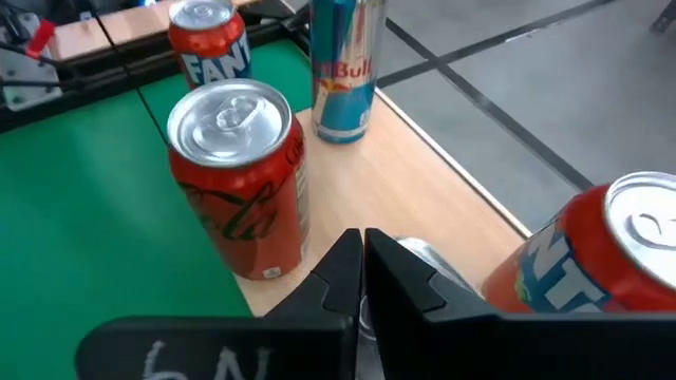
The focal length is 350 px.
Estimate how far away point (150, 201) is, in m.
0.322
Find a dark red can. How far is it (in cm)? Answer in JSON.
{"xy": [207, 32], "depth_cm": 28.1}
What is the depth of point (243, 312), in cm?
26.5
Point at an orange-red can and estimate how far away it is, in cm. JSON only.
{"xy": [233, 127], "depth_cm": 15.1}
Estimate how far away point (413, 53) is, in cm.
184.1
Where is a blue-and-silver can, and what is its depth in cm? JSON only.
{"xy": [345, 20], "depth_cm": 21.4}
